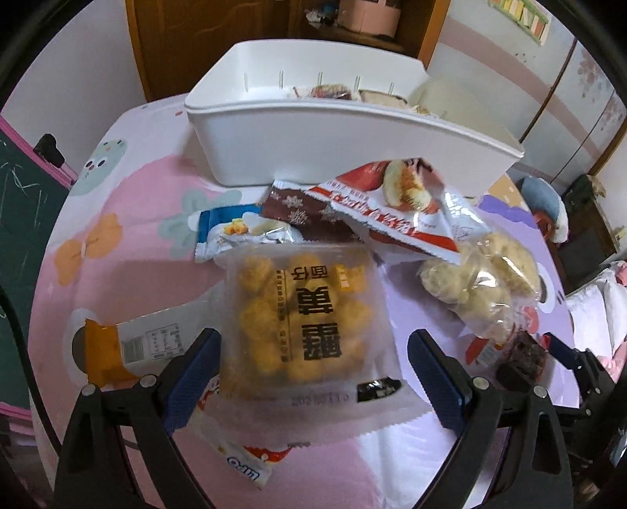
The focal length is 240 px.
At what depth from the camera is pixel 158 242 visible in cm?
17.2

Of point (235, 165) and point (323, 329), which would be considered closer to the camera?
point (323, 329)

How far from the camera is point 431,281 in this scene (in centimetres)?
14.8

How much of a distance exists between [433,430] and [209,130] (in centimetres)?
26.5

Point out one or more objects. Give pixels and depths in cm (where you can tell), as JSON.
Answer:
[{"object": "chalkboard", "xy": [23, 203]}, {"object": "blue-white packet", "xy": [235, 231], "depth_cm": 15.3}, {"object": "white bin", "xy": [345, 144], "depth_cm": 16.3}, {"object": "brown snowflake packet", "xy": [301, 215], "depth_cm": 16.5}, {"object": "orange-white packet", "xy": [129, 348], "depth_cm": 11.6}, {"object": "red-white packet", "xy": [392, 207], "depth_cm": 12.7}]

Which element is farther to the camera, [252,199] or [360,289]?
[252,199]

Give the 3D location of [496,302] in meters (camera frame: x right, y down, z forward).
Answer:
(0.132, 0.026, 0.134)

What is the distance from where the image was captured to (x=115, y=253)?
16.3 centimetres

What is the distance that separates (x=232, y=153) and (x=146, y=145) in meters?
0.18

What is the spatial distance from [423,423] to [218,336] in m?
0.15

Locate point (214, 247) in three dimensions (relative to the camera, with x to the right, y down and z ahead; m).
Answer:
(-0.065, -0.012, 0.151)

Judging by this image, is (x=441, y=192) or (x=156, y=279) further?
(x=156, y=279)

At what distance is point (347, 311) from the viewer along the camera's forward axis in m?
0.11

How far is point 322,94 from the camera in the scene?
0.25 m

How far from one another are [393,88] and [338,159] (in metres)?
0.27

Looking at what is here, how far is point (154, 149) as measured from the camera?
0.739 feet

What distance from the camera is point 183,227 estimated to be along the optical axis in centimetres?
18.0

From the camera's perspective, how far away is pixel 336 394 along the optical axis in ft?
0.30
